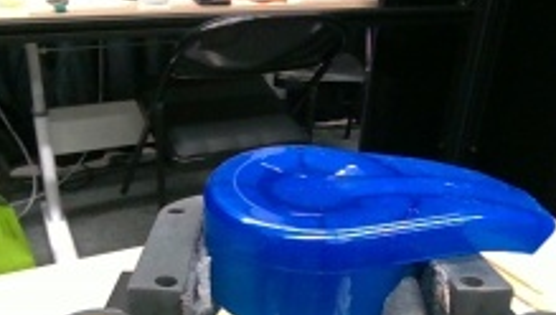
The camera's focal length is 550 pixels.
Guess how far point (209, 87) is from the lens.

From the viewpoint of this photo, point (209, 87) is 1.60 m away.

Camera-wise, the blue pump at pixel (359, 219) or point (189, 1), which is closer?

From the camera's viewpoint, the closer of the blue pump at pixel (359, 219) and point (189, 1) is the blue pump at pixel (359, 219).

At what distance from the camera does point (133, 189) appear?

The range from the camera to point (133, 189) is 2.00 m.

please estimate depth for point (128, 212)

From the viewpoint of this photo, point (128, 212) is 1.84 m away.

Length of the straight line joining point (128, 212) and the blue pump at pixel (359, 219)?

The distance of point (128, 212) from the blue pump at pixel (359, 219) is about 1.84 m.

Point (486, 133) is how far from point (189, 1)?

The estimated distance from point (486, 133) to point (189, 1) is 0.88 m.

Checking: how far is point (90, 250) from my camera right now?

The camera depth at point (90, 250) is 1.62 m.

